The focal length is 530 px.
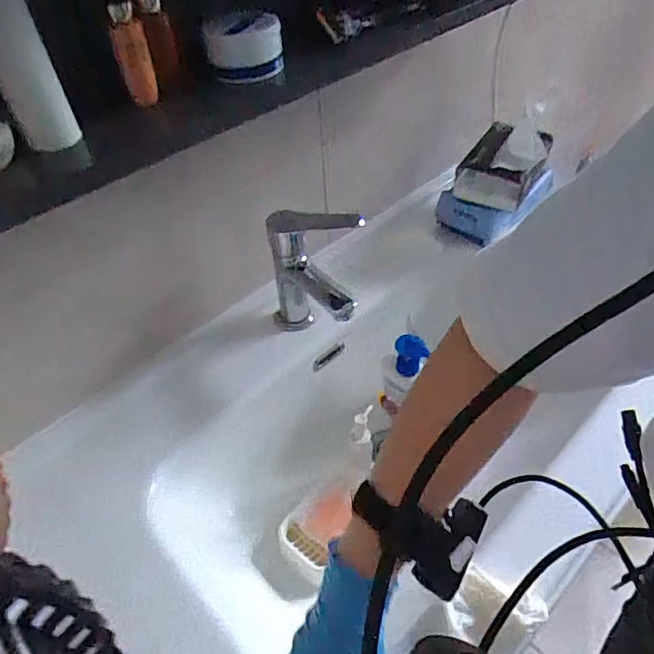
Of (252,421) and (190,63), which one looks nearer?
(190,63)

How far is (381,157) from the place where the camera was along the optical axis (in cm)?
91.0

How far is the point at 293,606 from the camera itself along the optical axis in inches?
23.51

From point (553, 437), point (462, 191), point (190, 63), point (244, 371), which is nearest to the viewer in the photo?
point (553, 437)

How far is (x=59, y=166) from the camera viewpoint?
41.2 cm

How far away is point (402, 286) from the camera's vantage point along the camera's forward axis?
2.541 ft

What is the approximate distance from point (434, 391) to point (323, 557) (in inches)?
13.27

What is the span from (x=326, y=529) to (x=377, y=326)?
0.29m

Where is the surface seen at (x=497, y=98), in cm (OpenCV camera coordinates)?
(29.6, -39.8, 92.6)

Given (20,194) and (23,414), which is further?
(23,414)

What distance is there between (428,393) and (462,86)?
63.2 centimetres

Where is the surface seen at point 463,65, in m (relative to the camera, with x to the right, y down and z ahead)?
(0.197, -0.378, 0.769)

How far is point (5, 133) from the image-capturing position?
38.6 cm

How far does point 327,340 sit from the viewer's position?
2.398ft

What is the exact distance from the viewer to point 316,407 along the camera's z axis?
73.8 cm

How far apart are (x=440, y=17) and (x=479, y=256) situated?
0.34 metres

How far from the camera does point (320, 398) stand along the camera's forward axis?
2.425ft

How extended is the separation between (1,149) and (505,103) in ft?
2.76

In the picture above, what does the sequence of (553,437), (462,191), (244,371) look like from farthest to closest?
1. (462,191)
2. (244,371)
3. (553,437)

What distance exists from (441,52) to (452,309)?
0.35 meters

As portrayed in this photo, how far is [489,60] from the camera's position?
0.82 m

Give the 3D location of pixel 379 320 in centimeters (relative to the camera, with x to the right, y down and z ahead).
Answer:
(7.7, -1.0, 77.7)

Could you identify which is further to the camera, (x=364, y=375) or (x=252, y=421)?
(x=364, y=375)
